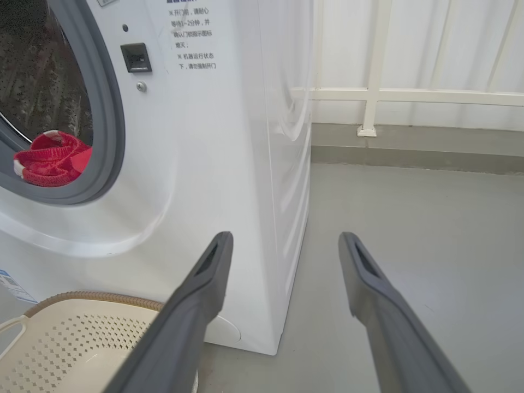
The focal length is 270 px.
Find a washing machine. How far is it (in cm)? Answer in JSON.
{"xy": [233, 164], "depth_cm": 23.6}
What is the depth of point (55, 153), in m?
0.371
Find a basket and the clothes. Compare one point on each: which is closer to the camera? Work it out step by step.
Basket: at (70, 338), depth ≈ 46.0 cm
Clothes: at (53, 160), depth ≈ 36.9 cm
Comparison: 36.9 < 46.0
Closer: clothes
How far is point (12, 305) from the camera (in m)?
0.598
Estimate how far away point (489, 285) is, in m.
0.564
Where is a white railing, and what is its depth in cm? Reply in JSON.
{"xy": [446, 99], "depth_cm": 95.8}
